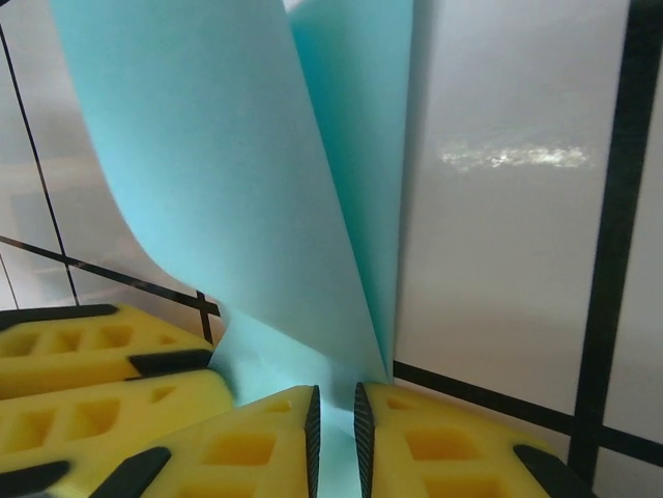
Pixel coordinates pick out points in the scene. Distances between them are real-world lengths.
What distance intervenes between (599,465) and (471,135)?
0.057 m

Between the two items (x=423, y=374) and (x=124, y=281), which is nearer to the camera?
(x=423, y=374)

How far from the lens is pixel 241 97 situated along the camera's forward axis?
0.222ft

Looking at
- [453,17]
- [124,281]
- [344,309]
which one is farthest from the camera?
[124,281]

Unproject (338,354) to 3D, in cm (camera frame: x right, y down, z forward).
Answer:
(0.1, 2.1, 8.7)

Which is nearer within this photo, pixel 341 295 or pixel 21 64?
pixel 341 295

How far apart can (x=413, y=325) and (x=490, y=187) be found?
3.0cm

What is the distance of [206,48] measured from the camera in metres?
0.065

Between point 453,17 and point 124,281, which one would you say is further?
point 124,281

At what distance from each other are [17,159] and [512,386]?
215 mm

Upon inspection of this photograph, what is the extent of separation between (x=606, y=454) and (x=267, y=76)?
3.22 inches

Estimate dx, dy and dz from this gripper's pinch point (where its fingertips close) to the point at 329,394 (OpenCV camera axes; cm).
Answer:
(-0.2, -0.2, 0.1)

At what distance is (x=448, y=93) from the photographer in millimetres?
63

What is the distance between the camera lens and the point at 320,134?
0.245ft

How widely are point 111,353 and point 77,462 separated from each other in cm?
3.2

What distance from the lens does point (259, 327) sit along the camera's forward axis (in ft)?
0.322

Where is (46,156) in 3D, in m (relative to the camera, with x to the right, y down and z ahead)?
(-0.113, -0.039, 0.161)

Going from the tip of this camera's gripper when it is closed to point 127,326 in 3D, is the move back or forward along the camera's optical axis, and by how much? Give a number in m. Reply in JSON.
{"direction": "forward", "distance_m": 0.027}

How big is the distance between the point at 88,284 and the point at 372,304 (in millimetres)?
145

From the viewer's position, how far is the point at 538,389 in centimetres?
6.8

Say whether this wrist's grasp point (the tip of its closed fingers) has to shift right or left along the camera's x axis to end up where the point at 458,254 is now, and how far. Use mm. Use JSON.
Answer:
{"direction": "right", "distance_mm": 20}

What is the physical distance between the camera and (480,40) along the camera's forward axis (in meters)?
0.059

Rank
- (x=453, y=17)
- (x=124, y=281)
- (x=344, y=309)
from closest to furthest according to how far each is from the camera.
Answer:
(x=453, y=17) → (x=344, y=309) → (x=124, y=281)

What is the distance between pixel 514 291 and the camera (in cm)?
6.6

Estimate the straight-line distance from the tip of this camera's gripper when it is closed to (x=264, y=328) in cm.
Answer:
2.5

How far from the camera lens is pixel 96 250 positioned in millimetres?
158

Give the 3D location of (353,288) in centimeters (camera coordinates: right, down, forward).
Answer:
(0.4, 0.7, 7.9)
